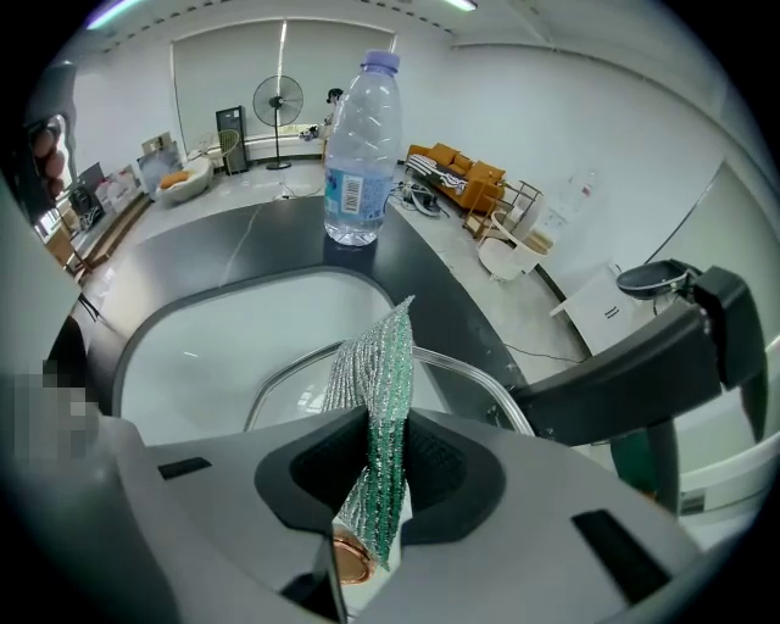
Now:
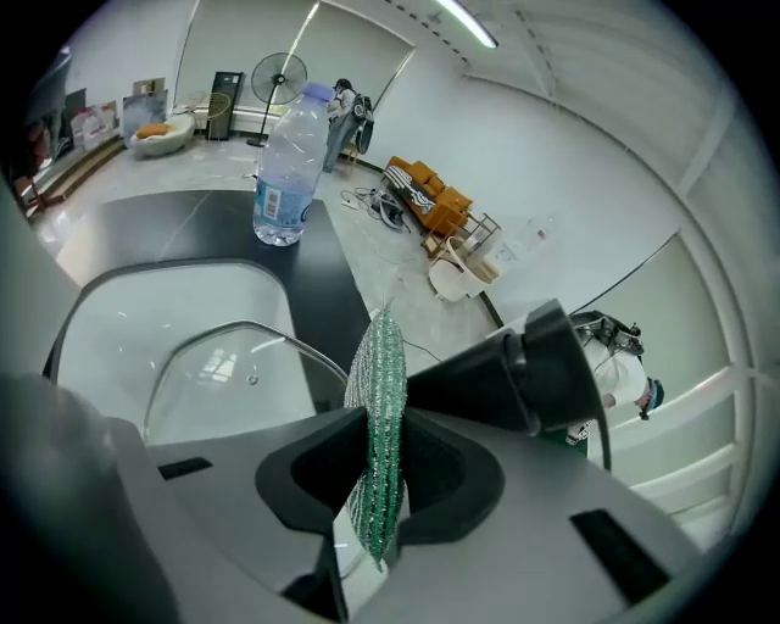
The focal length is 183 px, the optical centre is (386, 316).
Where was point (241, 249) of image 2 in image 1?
[319, 256]
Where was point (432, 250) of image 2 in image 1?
[475, 230]
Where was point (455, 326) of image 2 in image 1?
[517, 306]
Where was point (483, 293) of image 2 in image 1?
[538, 266]
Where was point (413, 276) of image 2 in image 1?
[463, 260]
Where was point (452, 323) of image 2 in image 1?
[514, 303]
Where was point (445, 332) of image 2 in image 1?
[508, 314]
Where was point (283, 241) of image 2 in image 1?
[363, 240]
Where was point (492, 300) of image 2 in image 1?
[550, 272]
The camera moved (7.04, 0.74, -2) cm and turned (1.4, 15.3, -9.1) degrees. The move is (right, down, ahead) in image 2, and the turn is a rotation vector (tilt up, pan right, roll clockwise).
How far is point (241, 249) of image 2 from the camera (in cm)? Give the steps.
Match in image 1: (319, 256)
Lens distortion: too large to triangulate
Depth by eye ≈ 18.8 cm
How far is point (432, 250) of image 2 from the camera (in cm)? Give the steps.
Match in image 1: (475, 230)
Lens distortion: too large to triangulate
Depth by eye ≈ 205.3 cm
